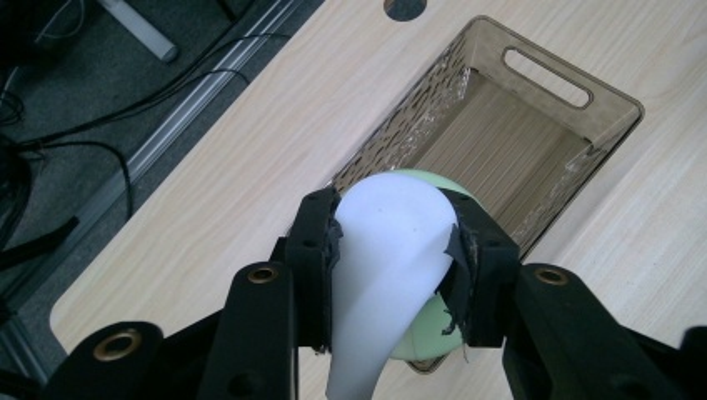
the bin at (532, 132) distance from viewpoint: 35.6 centimetres
foreground pick, the spot at (265, 124) vs the green bottle at (426, 339): The green bottle at (426, 339)
the spot at (254, 74) farther than the spot at (197, 269) by: 80.3 centimetres
